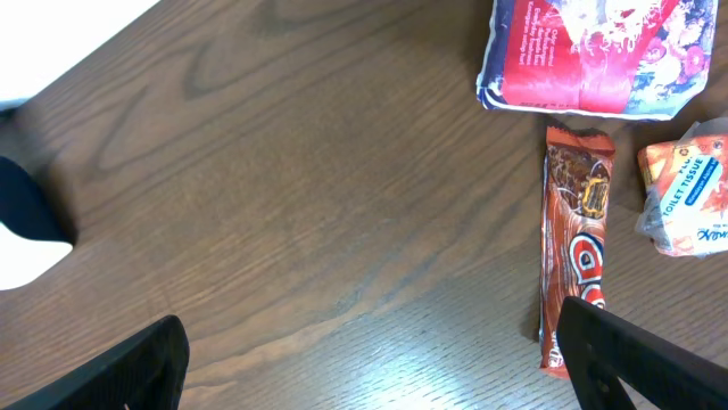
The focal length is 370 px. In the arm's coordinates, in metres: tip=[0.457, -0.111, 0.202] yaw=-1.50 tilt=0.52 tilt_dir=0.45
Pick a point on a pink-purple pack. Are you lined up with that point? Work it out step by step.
Pink-purple pack: pixel (593, 57)
Where the gripper would land: (414, 259)
Offset right in the image ≈ 0.111 m
Offset up in the image ≈ 0.129 m
Image right, in the arm's axes = (cos(yaw), sin(yaw)) = (cos(-1.50), sin(-1.50)) = (0.071, -0.997)
Image up, in the arm's axes = (-sin(yaw), cos(yaw)) = (0.997, 0.071)
Move = offset right × image right + offset up × image up = 0.111 × (0.071, -0.997) + 0.129 × (0.997, 0.071) = (0.136, -0.102) m
New position = tip + move = (0.457, -0.111) + (0.136, -0.102) = (0.593, -0.213) m
Distance to move = √(0.136² + (-0.102)²) = 0.170 m
Lined up (within 0.02 m)? 0.170 ≥ 0.02, so no
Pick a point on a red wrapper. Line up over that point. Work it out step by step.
Red wrapper: pixel (580, 154)
Where the gripper would land: (414, 259)
Offset right in the image ≈ 0.121 m
Offset up in the image ≈ 0.080 m
Image right, in the arm's axes = (cos(yaw), sin(yaw)) = (cos(-1.50), sin(-1.50)) = (0.071, -0.997)
Image up, in the arm's axes = (-sin(yaw), cos(yaw)) = (0.997, 0.071)
Move = offset right × image right + offset up × image up = 0.121 × (0.071, -0.997) + 0.080 × (0.997, 0.071) = (0.088, -0.115) m
New position = tip + move = (0.457, -0.111) + (0.088, -0.115) = (0.545, -0.226) m
Distance to move = √(0.088² + (-0.115)²) = 0.145 m
Lined up to begin with (within 0.02 m)? 0.145 ≥ 0.02, so no
